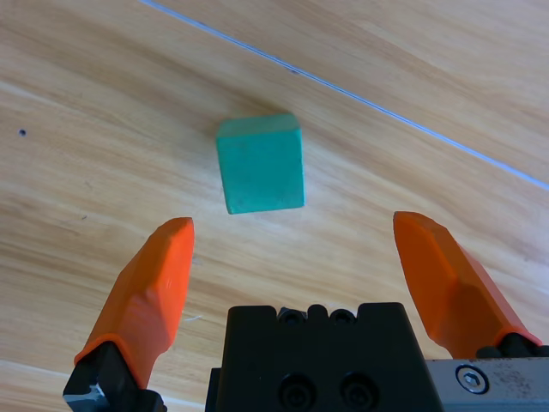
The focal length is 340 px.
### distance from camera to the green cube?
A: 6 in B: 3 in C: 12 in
A

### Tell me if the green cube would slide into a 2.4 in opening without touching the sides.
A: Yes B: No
A

